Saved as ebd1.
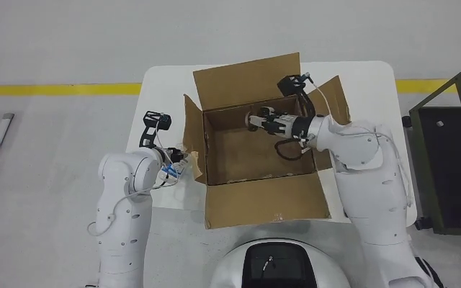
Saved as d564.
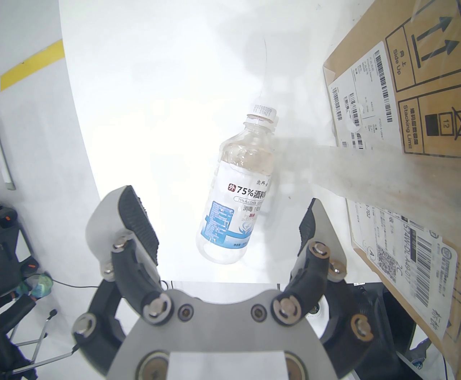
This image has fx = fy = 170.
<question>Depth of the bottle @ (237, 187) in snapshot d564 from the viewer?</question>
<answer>17.1 centimeters</answer>
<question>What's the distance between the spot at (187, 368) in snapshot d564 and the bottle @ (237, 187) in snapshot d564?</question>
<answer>14.0 centimeters</answer>
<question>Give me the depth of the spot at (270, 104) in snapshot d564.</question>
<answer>20.3 centimeters</answer>
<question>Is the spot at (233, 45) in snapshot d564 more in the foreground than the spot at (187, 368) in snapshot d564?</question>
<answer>No</answer>
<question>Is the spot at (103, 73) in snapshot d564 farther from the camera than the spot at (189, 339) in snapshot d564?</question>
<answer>Yes</answer>
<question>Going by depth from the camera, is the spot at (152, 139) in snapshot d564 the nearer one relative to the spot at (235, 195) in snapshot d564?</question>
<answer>No</answer>
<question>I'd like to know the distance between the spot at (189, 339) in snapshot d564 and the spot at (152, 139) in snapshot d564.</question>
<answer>24.0 centimeters</answer>
